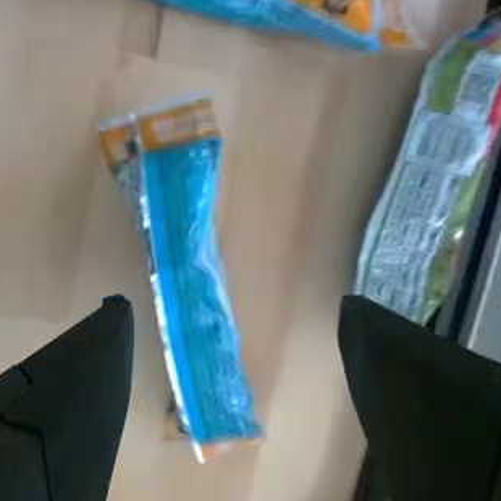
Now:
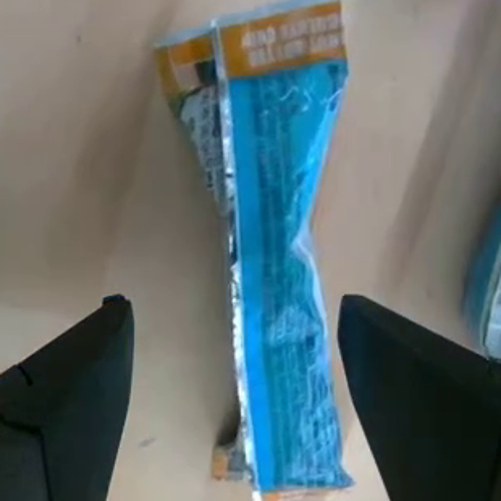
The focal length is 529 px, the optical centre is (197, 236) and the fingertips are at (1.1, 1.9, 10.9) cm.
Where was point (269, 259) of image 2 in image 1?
[177, 272]
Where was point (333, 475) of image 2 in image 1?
[246, 427]
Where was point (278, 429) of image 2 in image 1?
[199, 392]
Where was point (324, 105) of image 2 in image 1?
[207, 168]
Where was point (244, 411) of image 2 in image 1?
[173, 380]
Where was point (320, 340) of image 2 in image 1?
[226, 327]
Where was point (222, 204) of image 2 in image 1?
[143, 236]
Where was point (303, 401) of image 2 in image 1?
[216, 372]
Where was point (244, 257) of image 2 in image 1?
[160, 271]
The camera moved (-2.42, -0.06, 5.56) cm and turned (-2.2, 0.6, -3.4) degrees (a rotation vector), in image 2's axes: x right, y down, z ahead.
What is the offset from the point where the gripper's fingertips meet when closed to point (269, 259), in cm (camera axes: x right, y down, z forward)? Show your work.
In image 1: (177, 272)
Lens distortion: small
Without the rotation = (177, 272) rotated by (2.2, -0.6, 3.4) degrees = (170, 250)
Disparity in x = 170 - 269 = -99 px
Pixels from centre = 170 - 197 = -27 px
Depth = (focal length * move right - pixels from centre * move ahead) / disparity = (529 * (-2.42) - (-27) * 5.56) / (-99) = (-1280.18 - (-150.12)) / (-99) = -1130.06 / (-99) = 11.4 cm
Right of the camera = (x - centre x) * depth / focal length = (269 - 197) * 11.4 / 529 = 1.6 cm
Down from the camera = (y - centre y) * depth / focal length = (259 - 236) * 11.4 / 529 = 0.5 cm
Offset = (right, down, depth) - fingertips = (1.6, 0.5, 11.4) - (1.1, 1.9, 10.9) = (0.5, -1.4, 0.5) cm
Between the fingers? maybe
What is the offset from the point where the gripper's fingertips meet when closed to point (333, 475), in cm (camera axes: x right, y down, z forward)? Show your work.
In image 1: (246, 427)
Lens distortion: small
Without the rotation = (246, 427) rotated by (2.2, -0.6, 3.4) degrees = (229, 407)
Disparity in x = 229 - 333 = -104 px
Pixels from centre = 229 - 197 = 32 px
Depth = (focal length * move right - pixels from centre * move ahead) / disparity = (529 * (-2.42) - 32 * 5.56) / (-104) = (-1280.18 - 177.92) / (-104) = -1458.1 / (-104) = 14.0 cm
Right of the camera = (x - centre x) * depth / focal length = (333 - 197) * 14.0 / 529 = 3.6 cm
Down from the camera = (y - centre y) * depth / focal length = (475 - 236) * 14.0 / 529 = 6.3 cm
Offset = (right, down, depth) - fingertips = (3.6, 6.3, 14.0) - (1.1, 1.9, 10.9) = (2.5, 4.4, 3.1) cm
Between the fingers? no
